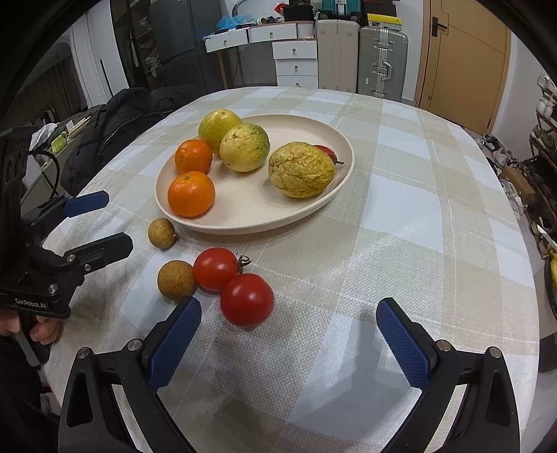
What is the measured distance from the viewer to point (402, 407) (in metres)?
0.080

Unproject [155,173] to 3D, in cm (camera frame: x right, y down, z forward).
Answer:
(-17.7, -9.1, 23.4)

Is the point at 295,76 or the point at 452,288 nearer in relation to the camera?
the point at 452,288

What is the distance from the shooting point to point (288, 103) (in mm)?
340

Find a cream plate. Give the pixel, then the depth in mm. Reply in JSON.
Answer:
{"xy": [251, 206], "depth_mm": 172}

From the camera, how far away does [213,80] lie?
1.714 meters

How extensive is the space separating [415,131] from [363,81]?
56.72 inches

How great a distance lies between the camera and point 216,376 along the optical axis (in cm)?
10.1

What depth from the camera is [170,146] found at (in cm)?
28.0

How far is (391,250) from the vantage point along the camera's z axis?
0.143 meters

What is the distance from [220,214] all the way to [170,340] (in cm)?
11.7

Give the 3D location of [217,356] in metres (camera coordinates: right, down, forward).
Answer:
(-0.042, 0.067, 0.108)

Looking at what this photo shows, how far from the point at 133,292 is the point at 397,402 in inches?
7.80

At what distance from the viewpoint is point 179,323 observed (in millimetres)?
82

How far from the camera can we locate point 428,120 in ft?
0.978

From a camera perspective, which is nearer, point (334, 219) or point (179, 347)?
point (179, 347)

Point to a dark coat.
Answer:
[118, 122]

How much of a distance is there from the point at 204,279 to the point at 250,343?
4.6 cm

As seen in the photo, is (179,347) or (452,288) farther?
(452,288)
